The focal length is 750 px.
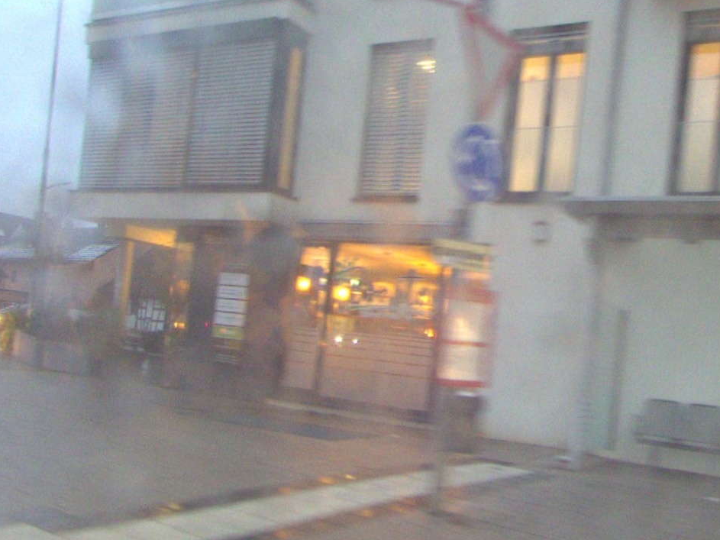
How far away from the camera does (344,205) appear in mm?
12582

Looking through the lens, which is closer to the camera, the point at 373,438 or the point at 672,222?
the point at 672,222

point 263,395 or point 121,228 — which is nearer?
point 263,395

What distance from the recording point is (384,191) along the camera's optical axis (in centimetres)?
1223

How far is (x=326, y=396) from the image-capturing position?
1246 centimetres

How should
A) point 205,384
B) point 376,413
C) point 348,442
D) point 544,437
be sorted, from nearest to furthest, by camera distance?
point 348,442 → point 544,437 → point 376,413 → point 205,384

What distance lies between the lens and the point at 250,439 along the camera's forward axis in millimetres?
8466

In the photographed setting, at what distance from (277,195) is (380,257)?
6.32 feet

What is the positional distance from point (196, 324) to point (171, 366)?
1.05 metres

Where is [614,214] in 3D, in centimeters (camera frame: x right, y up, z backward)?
(279, 61, -810)

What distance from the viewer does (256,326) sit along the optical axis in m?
13.3

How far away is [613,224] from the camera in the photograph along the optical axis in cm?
842

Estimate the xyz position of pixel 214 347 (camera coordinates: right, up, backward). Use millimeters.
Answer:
(-2545, -1348, -13855)

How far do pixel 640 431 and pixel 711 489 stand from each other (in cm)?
144

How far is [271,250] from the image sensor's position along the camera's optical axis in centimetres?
1338

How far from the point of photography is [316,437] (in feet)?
31.3

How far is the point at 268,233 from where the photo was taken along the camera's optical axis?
13.4m

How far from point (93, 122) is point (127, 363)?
14.5 feet

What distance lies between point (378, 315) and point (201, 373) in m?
3.77

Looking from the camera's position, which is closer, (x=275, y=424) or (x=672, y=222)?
(x=672, y=222)

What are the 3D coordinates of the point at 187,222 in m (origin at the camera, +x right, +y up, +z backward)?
(-2.96, 0.76, -14.02)

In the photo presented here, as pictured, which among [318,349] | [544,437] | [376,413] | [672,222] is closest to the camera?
[672,222]

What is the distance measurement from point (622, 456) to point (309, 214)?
253 inches
